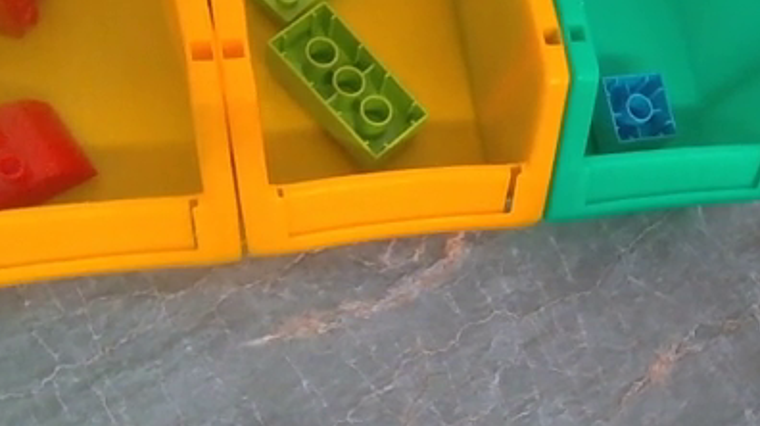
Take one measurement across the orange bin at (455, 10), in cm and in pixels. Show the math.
Actual span ≈ 12.0 cm
Opposite edges: (220, 62), (555, 16)
Span in pixels = √((555 - 220)² + (62 - 16)²) = 338 px
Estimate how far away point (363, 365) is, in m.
0.32
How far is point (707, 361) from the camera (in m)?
0.36
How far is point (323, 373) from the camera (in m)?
0.31
